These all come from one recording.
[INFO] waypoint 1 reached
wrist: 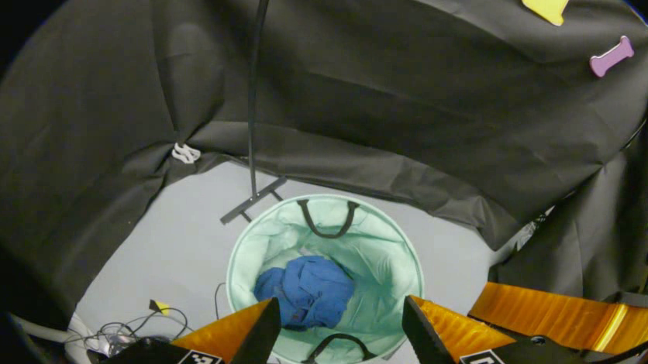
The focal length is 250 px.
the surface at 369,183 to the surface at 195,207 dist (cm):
64
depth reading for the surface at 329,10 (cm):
47
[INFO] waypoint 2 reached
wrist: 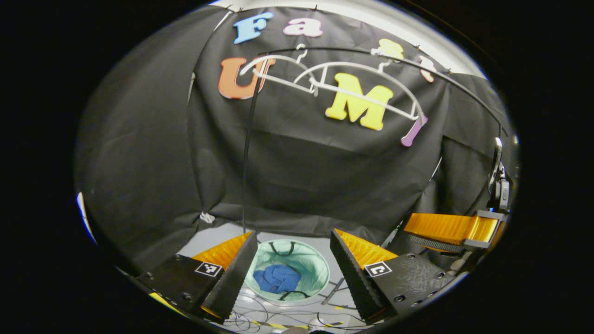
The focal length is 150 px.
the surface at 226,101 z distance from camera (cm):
65
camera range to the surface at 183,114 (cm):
58
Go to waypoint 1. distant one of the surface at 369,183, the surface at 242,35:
surface at 369,183
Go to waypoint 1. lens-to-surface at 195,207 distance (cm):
79
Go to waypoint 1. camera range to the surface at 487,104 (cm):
58
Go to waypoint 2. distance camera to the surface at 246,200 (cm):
97
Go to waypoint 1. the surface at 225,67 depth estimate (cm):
67
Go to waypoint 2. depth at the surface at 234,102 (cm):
65
